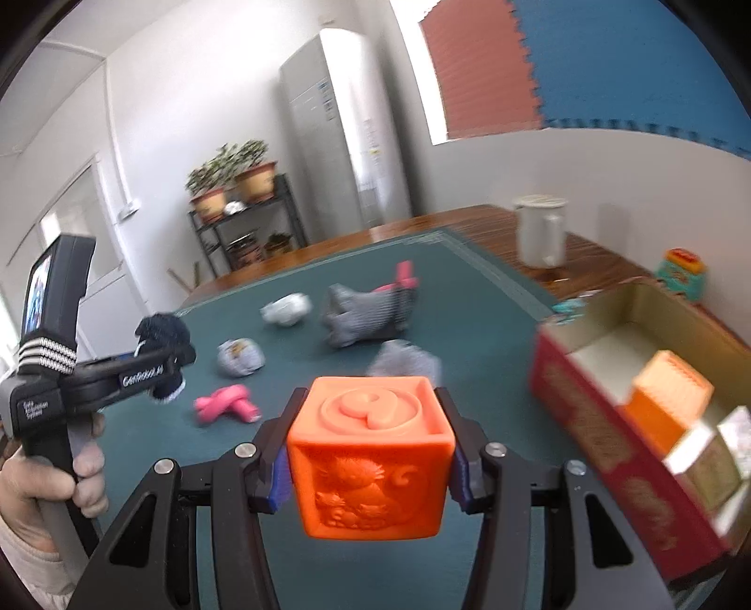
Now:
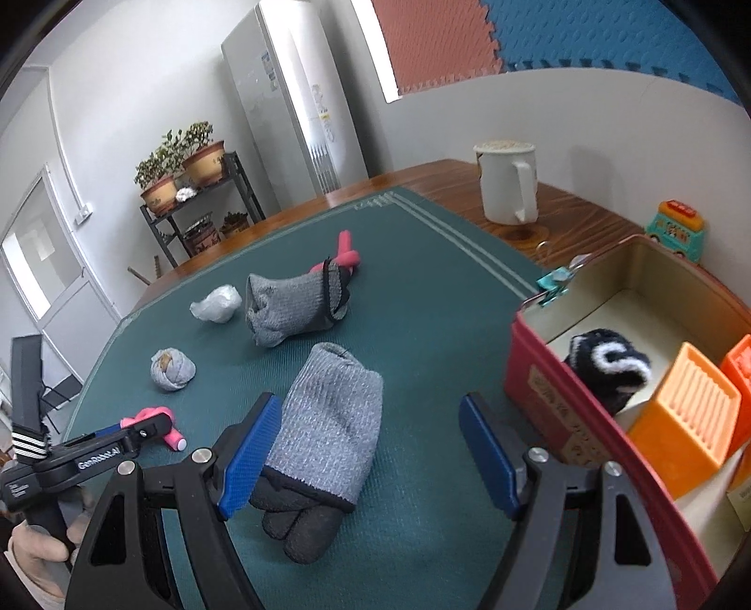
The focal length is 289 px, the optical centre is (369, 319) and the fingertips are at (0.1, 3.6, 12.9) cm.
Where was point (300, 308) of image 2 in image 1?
[373, 317]
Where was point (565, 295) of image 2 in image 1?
[577, 319]
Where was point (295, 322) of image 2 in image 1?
[367, 327]
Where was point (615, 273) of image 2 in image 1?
[620, 307]
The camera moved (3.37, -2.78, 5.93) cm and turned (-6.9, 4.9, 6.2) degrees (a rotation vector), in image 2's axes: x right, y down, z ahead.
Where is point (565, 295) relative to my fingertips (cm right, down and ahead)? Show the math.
Match in image 1: (577, 319)
Lens distortion: too large to triangulate
Depth ≈ 14.8 cm
Right of the camera ≈ 12.1 cm
Down from the camera ≈ -1.5 cm
Offset = (right, down, depth) − fingertips = (12.1, -1.5, 14.8) − (0.1, 3.6, 12.9) = (12.0, -5.1, 1.9) cm
Would the fingertips close on that exact spot? no
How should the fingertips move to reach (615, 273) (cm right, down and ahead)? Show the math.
Match in image 1: (620, 307)
Lens distortion: too large to triangulate
Depth ≈ 16.4 cm
Right of the camera ≈ 19.4 cm
Down from the camera ≈ -3.7 cm
Offset = (right, down, depth) − fingertips = (19.4, -3.7, 16.4) − (0.1, 3.6, 12.9) = (19.3, -7.3, 3.5) cm
Would the fingertips close on that exact spot? no
